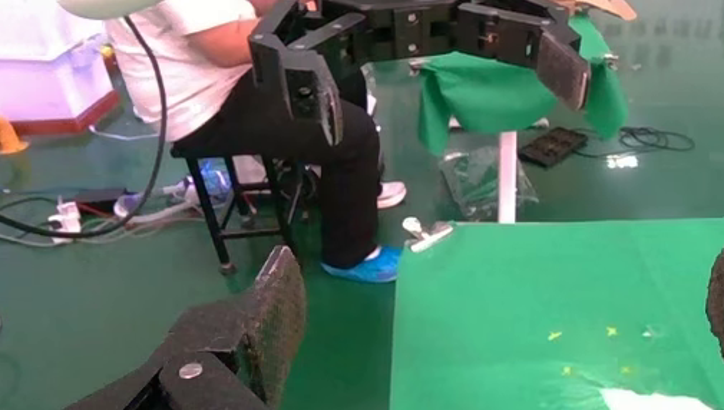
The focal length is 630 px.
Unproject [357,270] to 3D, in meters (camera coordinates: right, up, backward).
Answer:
(-0.006, -0.193, -1.863)

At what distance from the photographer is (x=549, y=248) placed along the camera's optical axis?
0.825 meters

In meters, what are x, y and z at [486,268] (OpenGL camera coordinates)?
(0.164, -0.084, -0.805)

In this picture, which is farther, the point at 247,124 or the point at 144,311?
the point at 144,311

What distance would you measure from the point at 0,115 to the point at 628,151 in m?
2.695

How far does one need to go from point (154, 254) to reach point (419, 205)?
89.6 cm

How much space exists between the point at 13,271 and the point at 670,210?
2200mm

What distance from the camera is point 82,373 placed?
1.749 meters

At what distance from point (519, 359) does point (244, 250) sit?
1561 mm

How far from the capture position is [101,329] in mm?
1887

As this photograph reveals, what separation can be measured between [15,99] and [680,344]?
297.7 centimetres

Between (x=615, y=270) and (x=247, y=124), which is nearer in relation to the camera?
(x=615, y=270)

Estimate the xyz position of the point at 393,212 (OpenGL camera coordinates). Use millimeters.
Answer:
(119, -29, -2239)

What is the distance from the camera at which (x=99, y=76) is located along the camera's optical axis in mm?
3140

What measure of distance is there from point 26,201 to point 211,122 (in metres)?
1.482

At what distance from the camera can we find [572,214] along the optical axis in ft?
7.012

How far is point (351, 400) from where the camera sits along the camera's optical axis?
153.9 centimetres

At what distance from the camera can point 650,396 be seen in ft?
1.948

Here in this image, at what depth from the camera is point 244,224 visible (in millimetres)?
2162

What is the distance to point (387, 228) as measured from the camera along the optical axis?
2156mm

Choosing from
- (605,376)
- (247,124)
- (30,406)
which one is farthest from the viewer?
(30,406)

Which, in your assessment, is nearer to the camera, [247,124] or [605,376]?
[605,376]

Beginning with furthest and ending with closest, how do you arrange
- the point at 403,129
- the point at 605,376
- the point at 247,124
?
the point at 403,129 > the point at 247,124 > the point at 605,376
